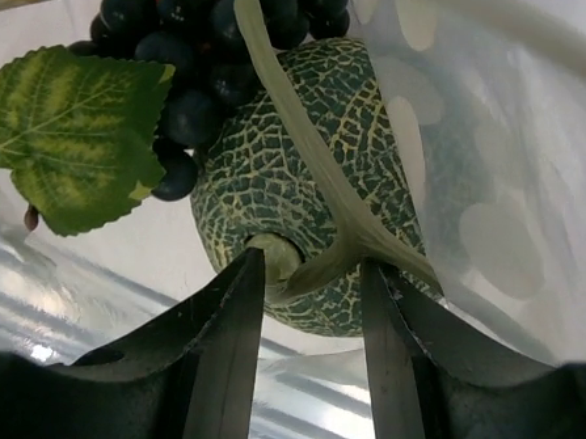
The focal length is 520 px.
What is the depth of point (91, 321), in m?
0.319
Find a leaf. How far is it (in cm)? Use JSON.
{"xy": [63, 119], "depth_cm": 14.1}
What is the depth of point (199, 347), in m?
0.077
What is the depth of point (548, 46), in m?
0.247
